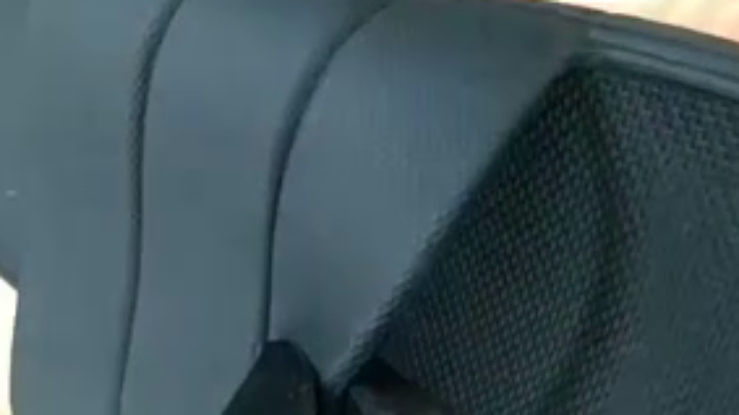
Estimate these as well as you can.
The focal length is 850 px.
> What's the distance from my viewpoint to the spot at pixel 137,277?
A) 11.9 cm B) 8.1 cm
A)
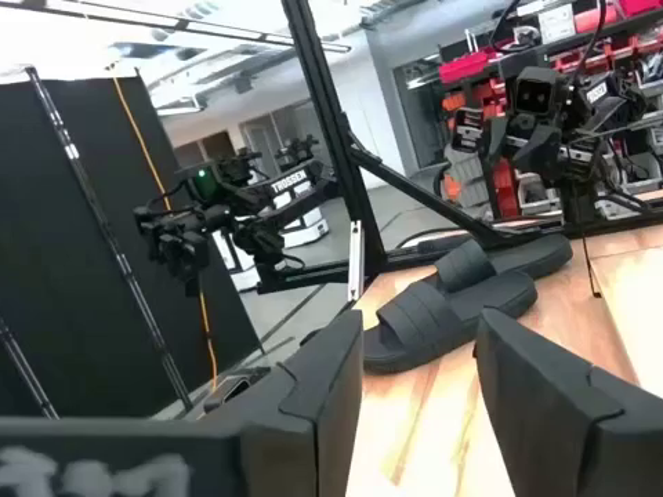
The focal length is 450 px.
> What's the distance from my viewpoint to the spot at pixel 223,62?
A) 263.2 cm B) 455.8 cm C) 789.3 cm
B)
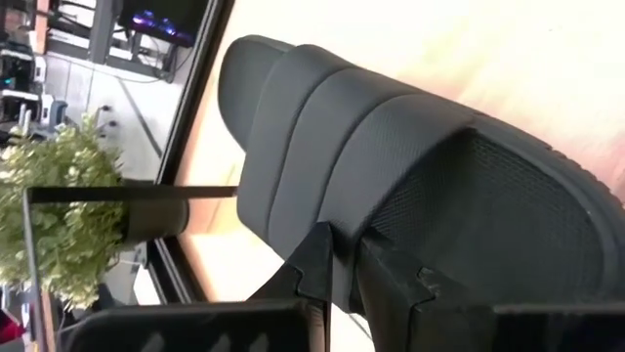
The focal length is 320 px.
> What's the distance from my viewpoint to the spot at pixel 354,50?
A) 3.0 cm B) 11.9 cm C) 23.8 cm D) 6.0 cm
C)
